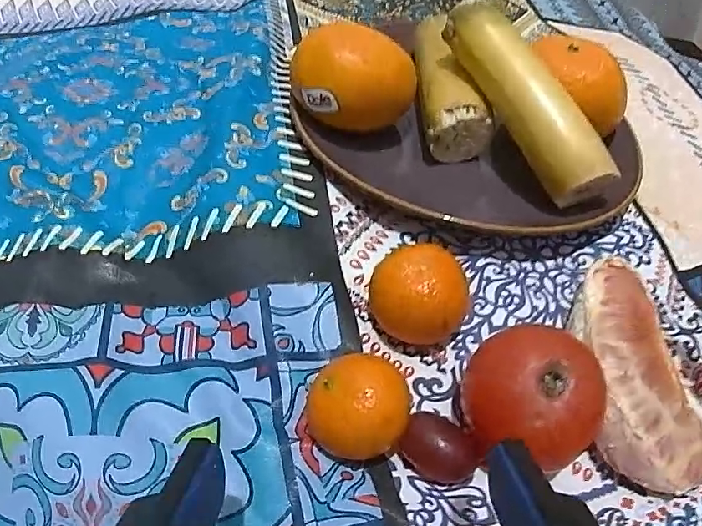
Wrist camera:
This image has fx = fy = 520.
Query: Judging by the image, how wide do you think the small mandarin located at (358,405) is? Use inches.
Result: ~1.3 inches
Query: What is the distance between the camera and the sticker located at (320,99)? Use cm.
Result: ~22.1 centimetres
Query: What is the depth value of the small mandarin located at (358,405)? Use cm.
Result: ~15.1 centimetres
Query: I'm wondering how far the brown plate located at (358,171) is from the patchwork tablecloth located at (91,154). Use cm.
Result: ~13.6 centimetres
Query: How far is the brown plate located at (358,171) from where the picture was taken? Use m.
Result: ~0.231 metres
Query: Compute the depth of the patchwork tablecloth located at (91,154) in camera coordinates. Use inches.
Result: ~8.9 inches
